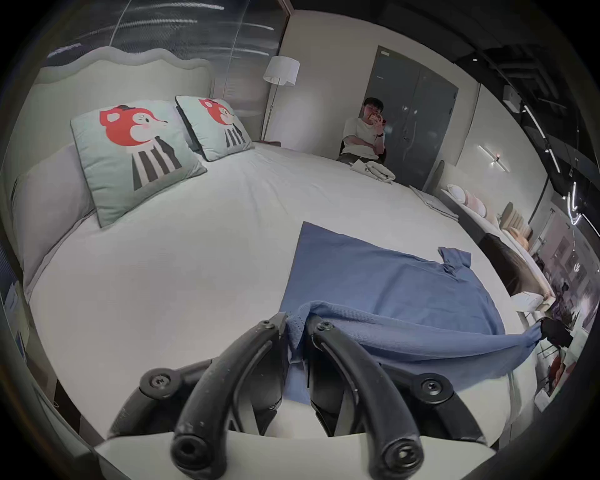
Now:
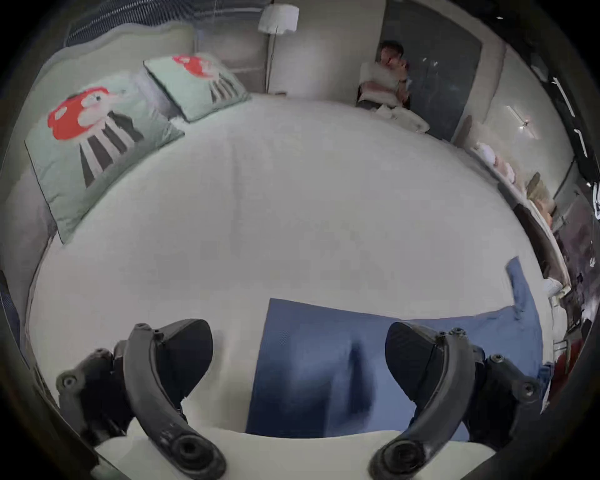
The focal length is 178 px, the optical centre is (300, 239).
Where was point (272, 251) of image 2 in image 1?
[279, 245]
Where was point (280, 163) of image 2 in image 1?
[281, 202]
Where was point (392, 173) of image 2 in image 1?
[354, 212]
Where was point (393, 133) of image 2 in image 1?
[363, 183]
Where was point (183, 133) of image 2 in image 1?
[206, 170]
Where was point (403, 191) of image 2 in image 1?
[359, 223]
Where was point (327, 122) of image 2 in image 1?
[313, 175]
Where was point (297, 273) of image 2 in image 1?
[292, 256]
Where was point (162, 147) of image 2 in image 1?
[191, 176]
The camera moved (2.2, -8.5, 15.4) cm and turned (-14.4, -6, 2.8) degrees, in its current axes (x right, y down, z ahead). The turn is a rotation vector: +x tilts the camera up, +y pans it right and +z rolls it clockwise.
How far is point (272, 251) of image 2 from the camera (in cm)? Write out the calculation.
Same point in image 1: (279, 245)
Lens distortion: small
Corrected for the turn = (279, 245) rotated by (14.4, 6, -2.8) degrees = (297, 200)
Shift in y = 200 - 251 = -51 px
Pixels from centre = 200 - 239 = -39 px
Depth = (focal length * move down - pixels from centre * move ahead) / shift = (178 * (-8.5) - (-39) * 15.4) / (-51) = (-1513 - (-600.6)) / (-51) = -912.4 / (-51) = 17.9 cm
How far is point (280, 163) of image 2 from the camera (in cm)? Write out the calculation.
Same point in image 1: (281, 202)
Lens distortion: small
Corrected for the turn = (281, 202) rotated by (14.4, 6, -2.8) degrees = (296, 153)
Shift in x = 296 - 280 = 16 px
Pixels from centre = 296 - 300 = -4 px
Depth = (focal length * move right - pixels from centre * move ahead) / shift = (178 * 2.2 - (-4) * 15.4) / 16 = (391.6 - (-61.6)) / 16 = 453.2 / 16 = 28.3 cm
